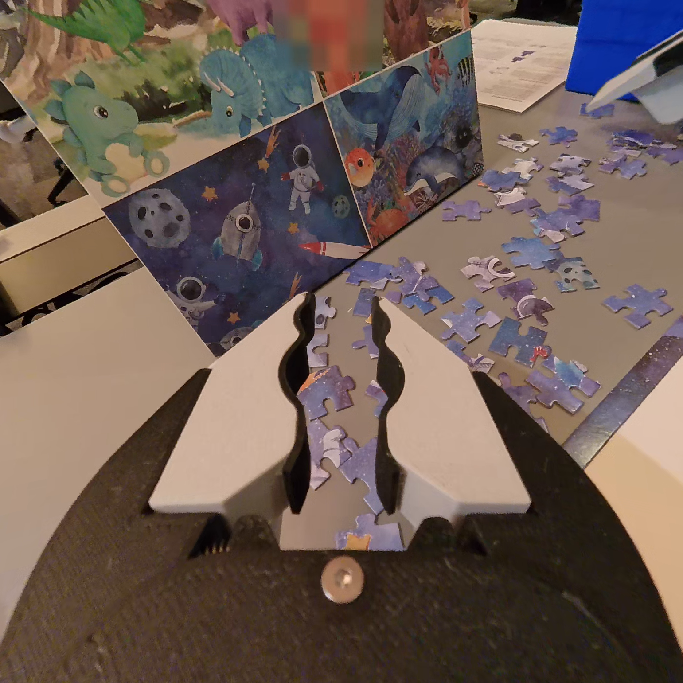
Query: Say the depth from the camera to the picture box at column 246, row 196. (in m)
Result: Close to 0.224 m.
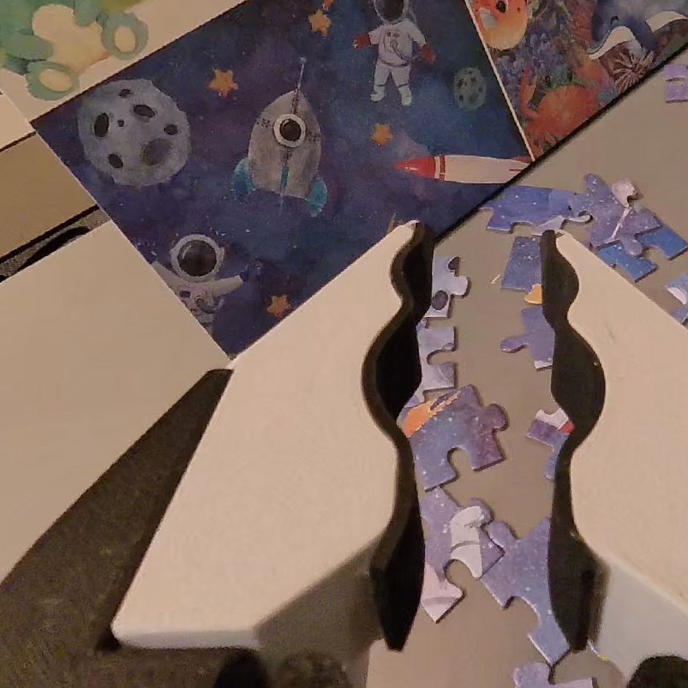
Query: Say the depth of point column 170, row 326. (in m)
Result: Close to 0.309 m.
